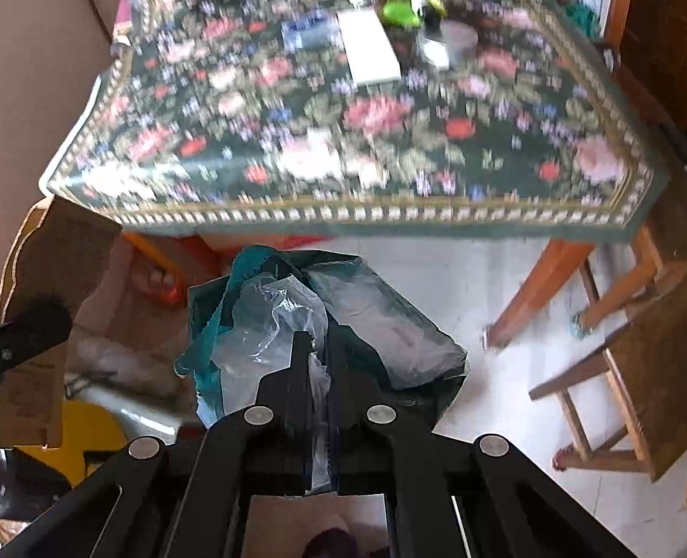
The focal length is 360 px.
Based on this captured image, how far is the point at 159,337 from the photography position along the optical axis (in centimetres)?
99.8

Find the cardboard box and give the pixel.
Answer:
[56, 254]

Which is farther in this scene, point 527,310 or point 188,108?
point 527,310

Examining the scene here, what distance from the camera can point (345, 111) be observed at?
312mm

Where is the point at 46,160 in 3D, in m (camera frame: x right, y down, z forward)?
(-0.803, -0.313, 0.697)

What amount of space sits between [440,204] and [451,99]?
0.100 metres

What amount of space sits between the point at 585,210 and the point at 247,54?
0.444 meters

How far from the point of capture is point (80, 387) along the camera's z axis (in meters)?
0.587

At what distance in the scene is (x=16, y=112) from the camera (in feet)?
1.835

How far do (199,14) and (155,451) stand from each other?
25.39 inches

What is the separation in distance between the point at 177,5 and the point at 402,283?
881 millimetres

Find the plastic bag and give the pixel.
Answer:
(321, 313)

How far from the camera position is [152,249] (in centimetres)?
58.6

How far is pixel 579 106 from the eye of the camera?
10.71 inches

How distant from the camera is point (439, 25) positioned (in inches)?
12.97

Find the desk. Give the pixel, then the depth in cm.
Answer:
(380,213), 35.1 cm

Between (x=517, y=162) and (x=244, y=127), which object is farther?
(x=244, y=127)

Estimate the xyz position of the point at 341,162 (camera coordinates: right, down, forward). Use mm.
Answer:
(-1, -98, 294)

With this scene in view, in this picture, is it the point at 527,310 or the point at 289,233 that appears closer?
the point at 289,233

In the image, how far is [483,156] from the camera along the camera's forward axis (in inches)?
10.46

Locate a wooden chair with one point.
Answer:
(673, 354)
